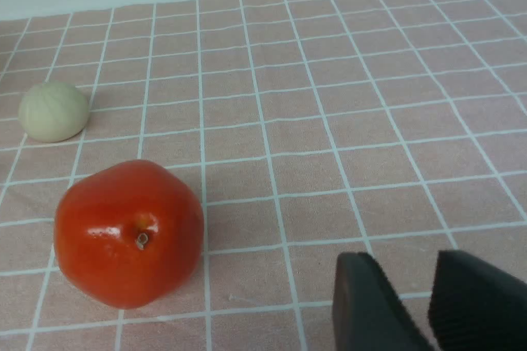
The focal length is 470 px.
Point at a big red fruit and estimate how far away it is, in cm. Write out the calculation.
Position in the image: (128, 233)
Edge pixels: (60, 267), (199, 203)
Size in the image = √((199 − 60)² + (267 − 203)²) = 153 px
Real size ≈ 7.8 cm
Depth = focal length × real size / size in the image = 470 × 7.8 / 153 = 24.0 cm
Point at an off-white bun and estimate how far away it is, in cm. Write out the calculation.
Position in the image: (53, 111)
Edge pixels: (18, 111), (90, 111)
Size in the image = 90 − 18 = 72 px
Real size ≈ 5.5 cm
Depth = focal length × real size / size in the image = 470 × 5.5 / 72 = 35.9 cm
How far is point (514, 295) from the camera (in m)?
0.09
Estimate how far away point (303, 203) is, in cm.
31.3
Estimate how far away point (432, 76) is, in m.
0.40
